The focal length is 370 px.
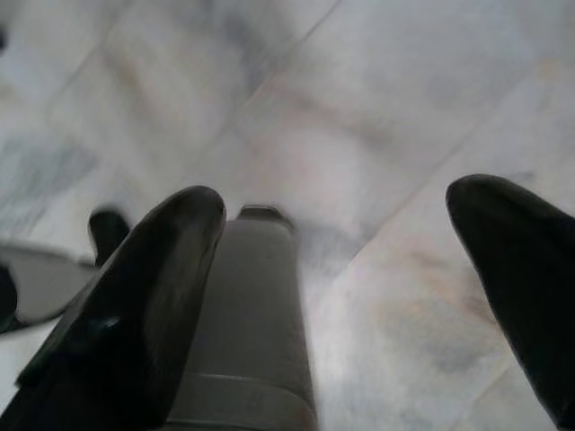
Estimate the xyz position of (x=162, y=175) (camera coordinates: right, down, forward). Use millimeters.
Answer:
(-218, -62, 631)

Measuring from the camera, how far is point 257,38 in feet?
2.05

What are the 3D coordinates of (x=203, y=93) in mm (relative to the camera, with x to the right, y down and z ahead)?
(-146, -203, 628)

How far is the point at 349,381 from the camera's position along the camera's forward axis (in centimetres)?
63.8

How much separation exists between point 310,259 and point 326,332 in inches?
5.22

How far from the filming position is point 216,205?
9.7 centimetres

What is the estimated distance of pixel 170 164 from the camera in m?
0.63

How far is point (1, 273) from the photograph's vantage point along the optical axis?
33.7 cm

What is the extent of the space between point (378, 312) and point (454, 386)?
18.6cm

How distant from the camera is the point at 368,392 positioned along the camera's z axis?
0.64 m

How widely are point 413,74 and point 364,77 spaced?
8.6 centimetres

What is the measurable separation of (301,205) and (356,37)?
0.998 ft

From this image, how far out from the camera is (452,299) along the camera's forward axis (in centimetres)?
63.1

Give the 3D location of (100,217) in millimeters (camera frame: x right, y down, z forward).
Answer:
(-323, 11, 624)

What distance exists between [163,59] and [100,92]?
12.6 centimetres

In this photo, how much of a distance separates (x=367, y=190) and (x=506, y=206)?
1.838 feet

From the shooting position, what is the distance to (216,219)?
0.10 metres

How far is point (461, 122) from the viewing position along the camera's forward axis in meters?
0.63
